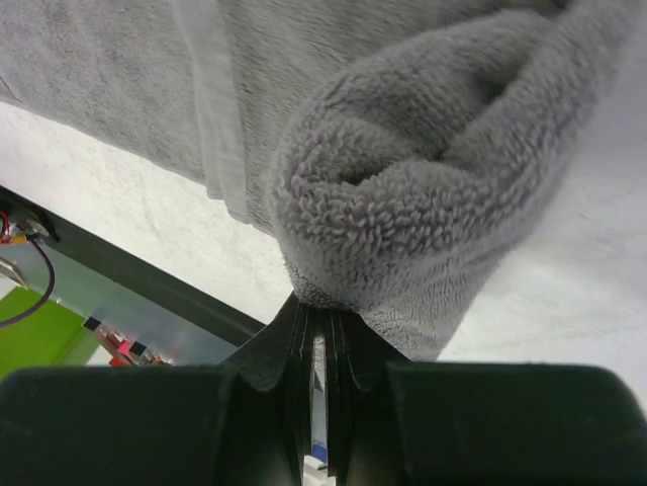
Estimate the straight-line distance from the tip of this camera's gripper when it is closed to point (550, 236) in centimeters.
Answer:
10.8

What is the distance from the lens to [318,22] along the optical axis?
0.448 feet

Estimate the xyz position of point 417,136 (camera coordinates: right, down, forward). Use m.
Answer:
(0.027, -0.030, 0.113)

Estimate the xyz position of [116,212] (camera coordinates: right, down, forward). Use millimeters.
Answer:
(-187, -27, 362)

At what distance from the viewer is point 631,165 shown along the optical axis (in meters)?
0.135

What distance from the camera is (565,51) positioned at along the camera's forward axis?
0.345 feet

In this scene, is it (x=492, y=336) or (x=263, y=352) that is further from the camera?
(x=492, y=336)

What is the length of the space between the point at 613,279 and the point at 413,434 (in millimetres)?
191

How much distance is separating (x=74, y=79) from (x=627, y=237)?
0.927 ft

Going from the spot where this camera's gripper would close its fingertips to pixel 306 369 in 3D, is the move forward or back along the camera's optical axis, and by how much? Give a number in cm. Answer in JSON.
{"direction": "back", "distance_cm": 5.6}

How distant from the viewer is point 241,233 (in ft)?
0.954

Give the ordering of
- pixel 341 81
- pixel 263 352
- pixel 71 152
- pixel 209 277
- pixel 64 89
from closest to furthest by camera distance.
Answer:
pixel 263 352 → pixel 341 81 → pixel 64 89 → pixel 71 152 → pixel 209 277

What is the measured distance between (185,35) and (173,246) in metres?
0.238

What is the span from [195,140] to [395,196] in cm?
15.0

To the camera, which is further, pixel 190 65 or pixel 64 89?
pixel 64 89

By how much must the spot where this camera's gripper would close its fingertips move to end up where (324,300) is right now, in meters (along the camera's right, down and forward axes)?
(0.004, -0.002, -0.036)

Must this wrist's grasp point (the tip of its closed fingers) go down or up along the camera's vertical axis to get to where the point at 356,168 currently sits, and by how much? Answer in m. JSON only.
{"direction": "up", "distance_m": 0.039}

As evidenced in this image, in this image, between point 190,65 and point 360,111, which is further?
point 190,65

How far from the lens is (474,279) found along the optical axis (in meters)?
0.155

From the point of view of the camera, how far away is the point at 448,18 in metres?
0.121

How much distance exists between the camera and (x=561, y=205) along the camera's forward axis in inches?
6.22

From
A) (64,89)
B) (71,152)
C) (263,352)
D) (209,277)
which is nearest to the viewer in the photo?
(263,352)

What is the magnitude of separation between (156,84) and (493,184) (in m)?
0.167

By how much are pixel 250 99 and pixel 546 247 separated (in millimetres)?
149

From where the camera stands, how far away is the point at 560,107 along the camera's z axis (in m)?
0.104

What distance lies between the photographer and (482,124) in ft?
0.353

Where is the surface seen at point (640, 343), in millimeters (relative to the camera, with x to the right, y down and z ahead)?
(162, 52, 200)
